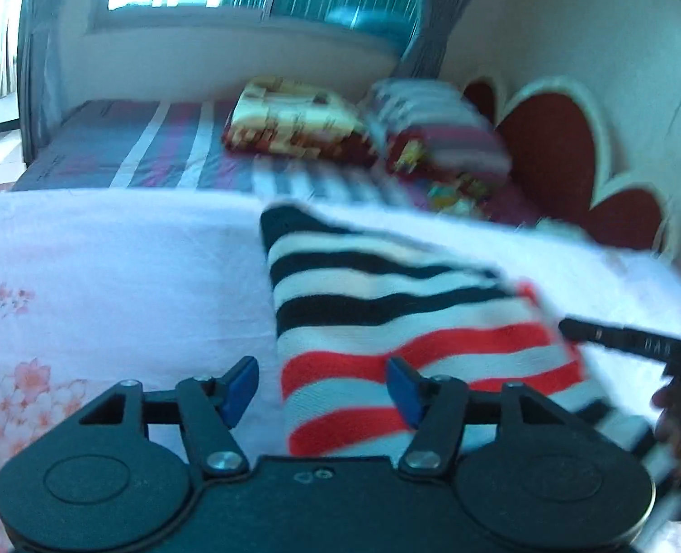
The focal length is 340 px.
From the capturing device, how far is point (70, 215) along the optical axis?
195 millimetres

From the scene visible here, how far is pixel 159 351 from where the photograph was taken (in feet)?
0.491

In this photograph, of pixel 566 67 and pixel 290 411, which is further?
pixel 566 67

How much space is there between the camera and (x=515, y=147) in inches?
51.94

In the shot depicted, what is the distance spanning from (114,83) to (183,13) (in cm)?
44.3

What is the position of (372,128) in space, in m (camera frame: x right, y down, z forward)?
(0.135, -0.603, 1.271)

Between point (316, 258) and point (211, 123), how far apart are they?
1162mm

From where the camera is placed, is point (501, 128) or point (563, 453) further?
point (501, 128)

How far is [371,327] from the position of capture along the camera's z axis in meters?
0.161

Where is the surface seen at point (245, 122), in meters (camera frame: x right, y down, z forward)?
(-0.282, -0.468, 0.904)

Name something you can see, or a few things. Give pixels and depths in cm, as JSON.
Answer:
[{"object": "red headboard", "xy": [563, 158], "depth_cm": 109.0}, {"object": "sweater", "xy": [391, 321], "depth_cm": 16.8}]

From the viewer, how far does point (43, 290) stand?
0.464ft

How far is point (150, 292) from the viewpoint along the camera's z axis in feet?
0.565

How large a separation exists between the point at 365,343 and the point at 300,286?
0.147 ft

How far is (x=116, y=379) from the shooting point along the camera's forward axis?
0.427 ft

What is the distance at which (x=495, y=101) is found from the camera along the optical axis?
139.0 cm

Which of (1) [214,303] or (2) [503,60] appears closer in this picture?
(1) [214,303]

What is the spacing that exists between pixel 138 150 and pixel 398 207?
813 millimetres
